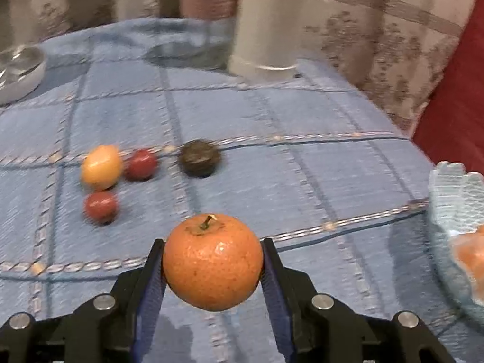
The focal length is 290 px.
Compared with the yellow-orange fruit seen at (101, 167), the dark fruit seen at (199, 157) sits to the right in the photo.
If the yellow-orange fruit seen at (101, 167) were picked up and set down at the pale blue lattice basket seen at (459, 191), it would have traveled across the image to the right.
In this photo, the way the orange tangerine must go, left or right, to reach the yellow-orange fruit seen at (101, 167) is left.
Vertical direction in the photo, the orange tangerine to the yellow-orange fruit seen at (101, 167): up.
Looking at the image, the dark fruit seen at (199, 157) is positioned relative to the white thermos in this vertical direction: down.
Horizontal move in the image needed to bring the dark fruit seen at (199, 157) to the white thermos: right.
the orange tangerine is the destination; in depth from the camera, the dark fruit seen at (199, 157) goes closer
